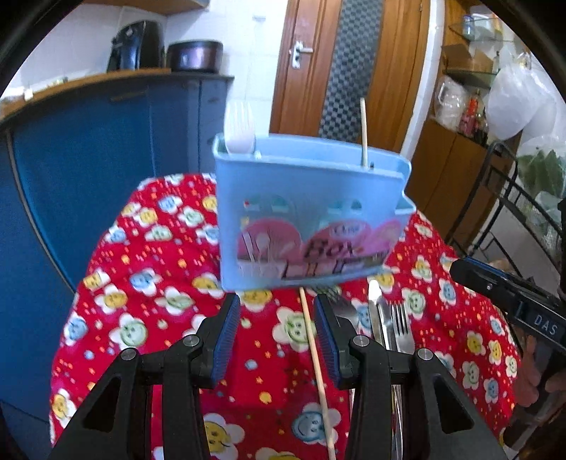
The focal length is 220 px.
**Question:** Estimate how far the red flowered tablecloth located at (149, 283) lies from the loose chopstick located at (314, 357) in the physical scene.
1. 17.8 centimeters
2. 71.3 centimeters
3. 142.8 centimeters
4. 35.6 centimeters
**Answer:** 1

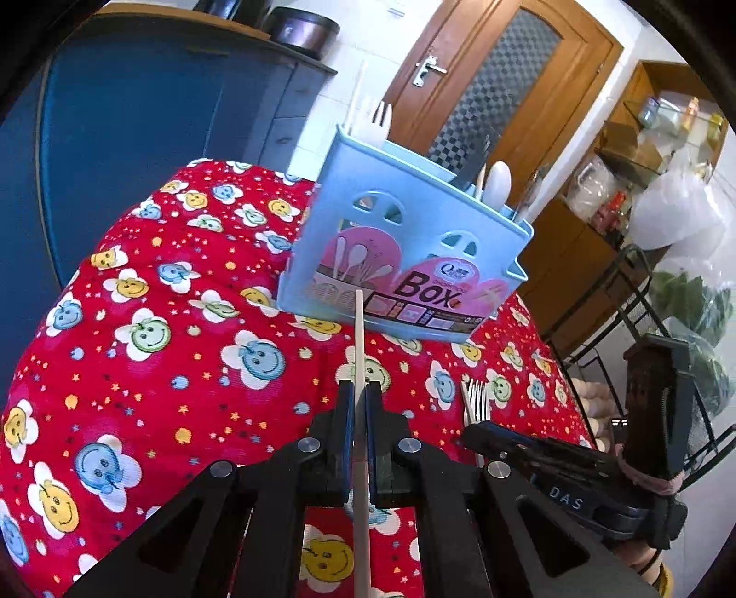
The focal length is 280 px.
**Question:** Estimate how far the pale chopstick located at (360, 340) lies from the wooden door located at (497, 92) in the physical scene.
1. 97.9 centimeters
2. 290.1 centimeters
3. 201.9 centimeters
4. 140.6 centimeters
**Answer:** 4

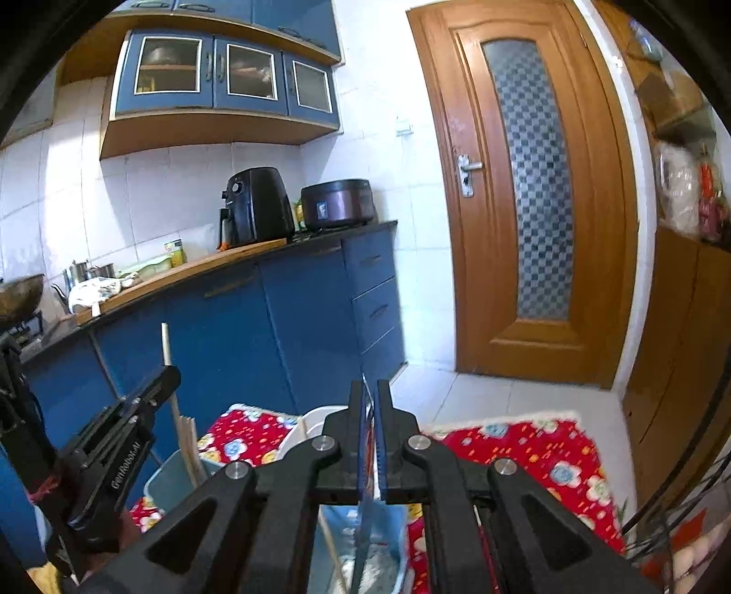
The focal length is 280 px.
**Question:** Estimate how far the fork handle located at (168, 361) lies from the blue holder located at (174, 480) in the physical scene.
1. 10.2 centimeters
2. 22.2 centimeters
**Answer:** 1

